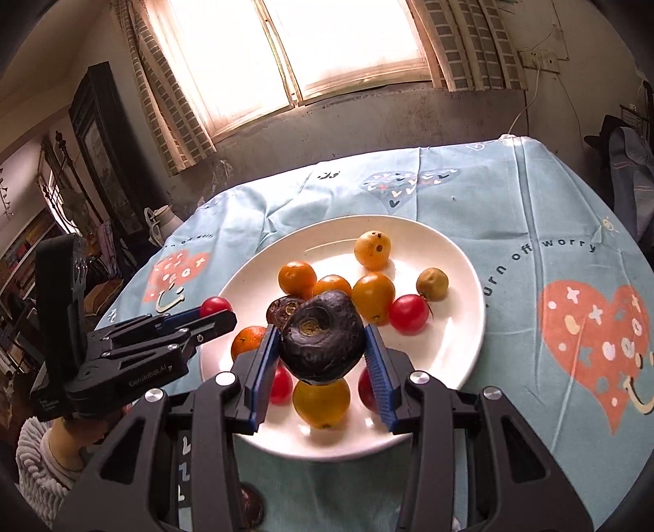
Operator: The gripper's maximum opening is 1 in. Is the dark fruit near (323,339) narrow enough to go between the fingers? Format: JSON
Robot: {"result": false}
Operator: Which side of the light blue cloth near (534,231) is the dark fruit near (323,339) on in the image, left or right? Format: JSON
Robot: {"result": "left"}
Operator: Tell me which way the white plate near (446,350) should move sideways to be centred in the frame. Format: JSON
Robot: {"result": "left"}
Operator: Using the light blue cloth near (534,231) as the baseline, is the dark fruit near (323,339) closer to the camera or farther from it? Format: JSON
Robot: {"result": "closer"}
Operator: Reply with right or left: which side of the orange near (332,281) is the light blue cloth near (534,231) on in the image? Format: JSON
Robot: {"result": "right"}
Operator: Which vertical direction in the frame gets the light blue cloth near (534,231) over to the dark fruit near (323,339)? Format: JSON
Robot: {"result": "down"}
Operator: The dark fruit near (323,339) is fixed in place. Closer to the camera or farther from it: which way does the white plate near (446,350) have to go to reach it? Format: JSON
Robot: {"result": "closer"}
